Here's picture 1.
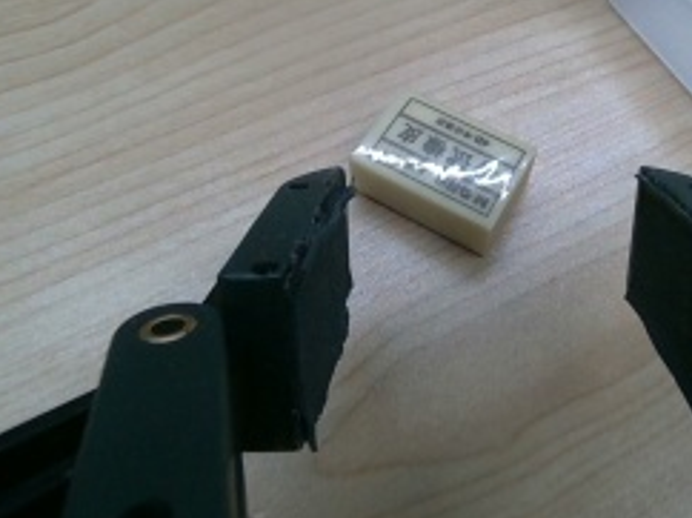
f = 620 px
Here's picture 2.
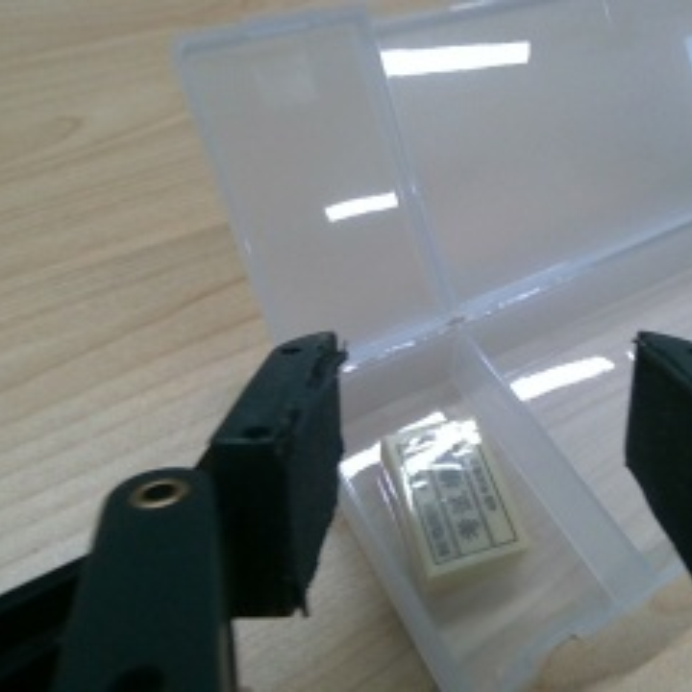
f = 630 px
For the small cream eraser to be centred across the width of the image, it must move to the left.
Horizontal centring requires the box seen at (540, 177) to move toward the left.
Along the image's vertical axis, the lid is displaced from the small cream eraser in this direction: up.
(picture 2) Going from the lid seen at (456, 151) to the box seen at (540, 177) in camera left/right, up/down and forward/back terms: 2cm to the right, 0cm down and 1cm forward.
